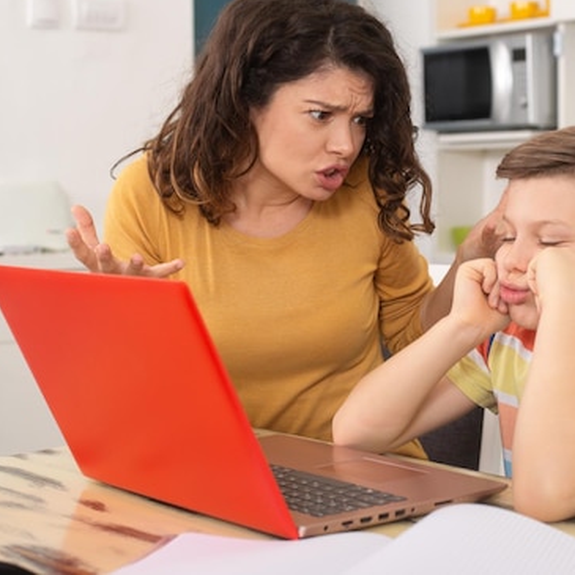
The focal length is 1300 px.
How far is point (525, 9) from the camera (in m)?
3.883
